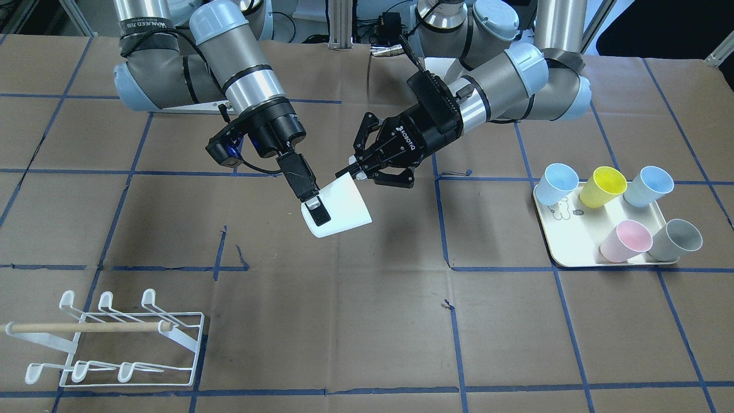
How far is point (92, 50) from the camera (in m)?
1.145
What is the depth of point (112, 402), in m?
0.705
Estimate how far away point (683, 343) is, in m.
0.809
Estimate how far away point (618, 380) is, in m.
0.771
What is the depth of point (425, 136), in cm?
55.3
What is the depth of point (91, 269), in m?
0.827
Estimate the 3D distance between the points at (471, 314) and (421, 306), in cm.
10.2
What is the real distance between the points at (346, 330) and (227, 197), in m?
0.416
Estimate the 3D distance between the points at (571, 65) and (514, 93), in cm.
16.6
